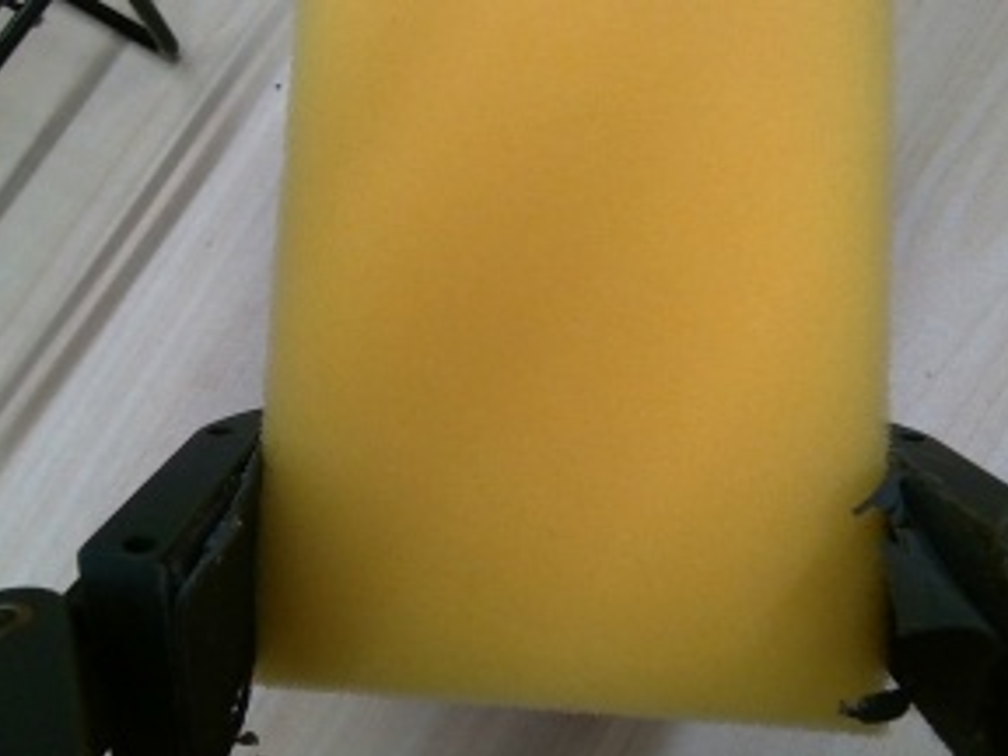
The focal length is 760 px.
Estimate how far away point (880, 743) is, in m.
0.137
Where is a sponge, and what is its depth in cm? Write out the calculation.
Pixel: (575, 386)
Opposite edges: (270, 355), (882, 364)
Apparent span = √((882 − 270)² + (364 − 355)²) = 612 px
Actual span ≈ 6.8 cm
Depth = focal length × actual span / apparent span = 760 × 6.8 / 612 = 8.4 cm
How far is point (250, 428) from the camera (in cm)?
9.2
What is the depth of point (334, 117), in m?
0.085
